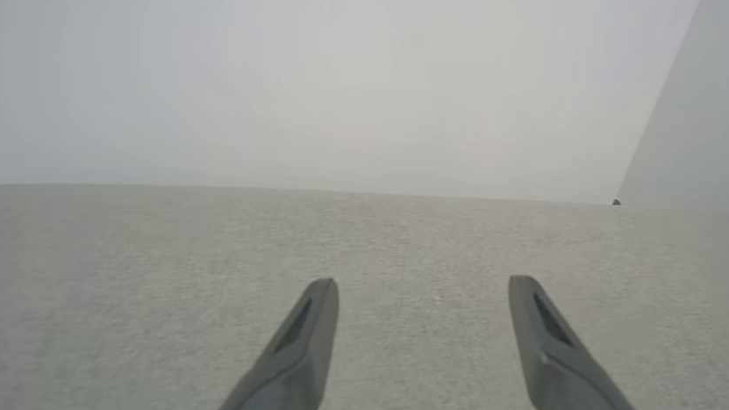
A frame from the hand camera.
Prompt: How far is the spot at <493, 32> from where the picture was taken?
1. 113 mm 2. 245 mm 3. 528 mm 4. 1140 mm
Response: 3

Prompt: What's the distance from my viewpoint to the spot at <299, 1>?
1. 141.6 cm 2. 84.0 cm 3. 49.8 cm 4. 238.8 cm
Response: 3

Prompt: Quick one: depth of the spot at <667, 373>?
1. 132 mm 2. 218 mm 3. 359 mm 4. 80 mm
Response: 2

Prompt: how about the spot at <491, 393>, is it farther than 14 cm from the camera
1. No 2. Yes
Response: 2

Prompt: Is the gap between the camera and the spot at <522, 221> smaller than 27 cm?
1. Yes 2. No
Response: 2

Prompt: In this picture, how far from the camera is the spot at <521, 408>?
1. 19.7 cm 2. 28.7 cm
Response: 1

